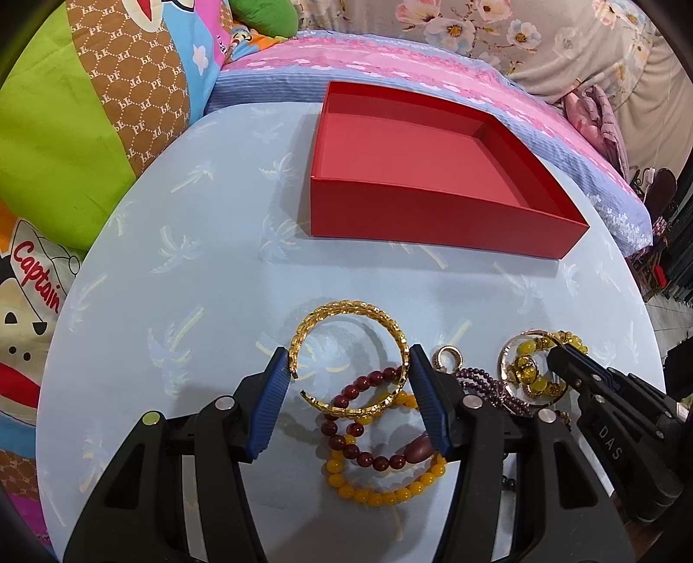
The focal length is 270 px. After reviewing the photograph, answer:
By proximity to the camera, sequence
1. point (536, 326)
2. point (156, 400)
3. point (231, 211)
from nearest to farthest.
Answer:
1. point (156, 400)
2. point (536, 326)
3. point (231, 211)

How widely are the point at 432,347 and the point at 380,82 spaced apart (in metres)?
0.416

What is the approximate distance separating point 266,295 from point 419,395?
103 mm

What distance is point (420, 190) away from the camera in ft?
0.481

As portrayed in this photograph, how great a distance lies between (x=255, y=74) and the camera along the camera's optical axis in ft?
1.089

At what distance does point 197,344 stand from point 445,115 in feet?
1.279

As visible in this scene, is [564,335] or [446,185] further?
[446,185]

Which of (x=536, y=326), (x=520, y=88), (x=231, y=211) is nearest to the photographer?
(x=536, y=326)

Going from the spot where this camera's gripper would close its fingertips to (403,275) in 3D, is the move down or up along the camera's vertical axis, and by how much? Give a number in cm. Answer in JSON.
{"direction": "up", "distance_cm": 3.9}

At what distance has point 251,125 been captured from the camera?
277 mm

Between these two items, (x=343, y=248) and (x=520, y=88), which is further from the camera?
(x=520, y=88)

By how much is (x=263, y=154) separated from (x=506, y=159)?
0.984 feet

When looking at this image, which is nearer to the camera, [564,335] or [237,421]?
[237,421]

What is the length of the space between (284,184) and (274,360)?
16.0 centimetres

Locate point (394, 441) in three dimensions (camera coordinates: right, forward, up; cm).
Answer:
(2.5, 11.6, -8.1)

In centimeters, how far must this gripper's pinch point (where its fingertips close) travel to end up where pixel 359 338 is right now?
1.7

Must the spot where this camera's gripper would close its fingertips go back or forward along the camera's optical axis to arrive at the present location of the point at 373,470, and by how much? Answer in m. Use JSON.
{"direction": "back", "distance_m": 0.024}

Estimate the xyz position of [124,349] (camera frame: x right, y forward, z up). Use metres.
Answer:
(-0.139, 0.119, -0.043)

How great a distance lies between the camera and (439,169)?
25.3cm

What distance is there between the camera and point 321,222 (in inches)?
6.77

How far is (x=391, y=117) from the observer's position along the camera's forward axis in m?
0.313

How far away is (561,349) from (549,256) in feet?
0.331

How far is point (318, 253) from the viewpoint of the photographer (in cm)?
17.5

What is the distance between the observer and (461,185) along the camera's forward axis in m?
0.243

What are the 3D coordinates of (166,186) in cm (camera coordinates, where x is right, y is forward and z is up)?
(-17.2, 20.2, 9.1)

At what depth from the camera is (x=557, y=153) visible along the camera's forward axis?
14.66 inches

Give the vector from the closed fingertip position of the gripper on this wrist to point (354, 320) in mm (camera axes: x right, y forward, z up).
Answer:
(5, 21, 12)
